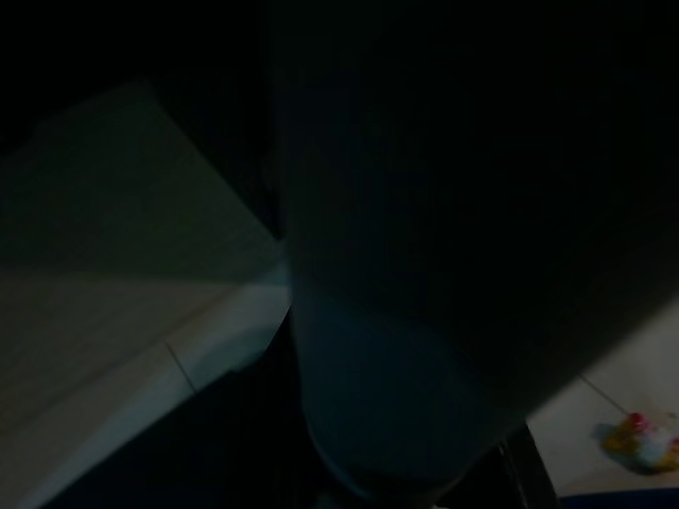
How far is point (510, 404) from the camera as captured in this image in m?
0.07

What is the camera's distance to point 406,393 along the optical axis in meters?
0.06

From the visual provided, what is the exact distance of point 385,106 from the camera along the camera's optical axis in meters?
0.07

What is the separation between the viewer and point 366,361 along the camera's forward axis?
0.07 m

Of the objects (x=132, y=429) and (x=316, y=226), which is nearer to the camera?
(x=316, y=226)

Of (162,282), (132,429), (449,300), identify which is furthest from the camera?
(162,282)

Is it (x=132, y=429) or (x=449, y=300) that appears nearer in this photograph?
(x=449, y=300)

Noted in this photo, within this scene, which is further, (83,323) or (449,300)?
(83,323)

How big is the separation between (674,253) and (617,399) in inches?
30.90

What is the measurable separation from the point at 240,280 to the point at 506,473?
90.1 centimetres

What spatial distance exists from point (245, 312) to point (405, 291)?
0.85m

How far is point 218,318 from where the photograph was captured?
879 mm

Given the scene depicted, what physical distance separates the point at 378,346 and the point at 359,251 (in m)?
0.01

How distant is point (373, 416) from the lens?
0.216 feet

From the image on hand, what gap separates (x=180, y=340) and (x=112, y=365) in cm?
13.7

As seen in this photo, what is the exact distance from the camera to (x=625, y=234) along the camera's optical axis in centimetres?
7.6

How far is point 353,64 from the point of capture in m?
0.07

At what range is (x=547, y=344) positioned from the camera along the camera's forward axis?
0.244 feet

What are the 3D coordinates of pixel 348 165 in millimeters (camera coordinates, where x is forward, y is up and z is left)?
(69, 14, -1)

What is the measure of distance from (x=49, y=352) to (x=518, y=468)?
1018mm

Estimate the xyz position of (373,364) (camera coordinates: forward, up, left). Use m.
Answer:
(0.066, -0.017, -0.005)

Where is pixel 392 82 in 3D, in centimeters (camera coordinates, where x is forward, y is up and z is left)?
(6.7, 2.7, -0.8)

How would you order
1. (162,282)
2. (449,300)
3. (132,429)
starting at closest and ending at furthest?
(449,300)
(132,429)
(162,282)
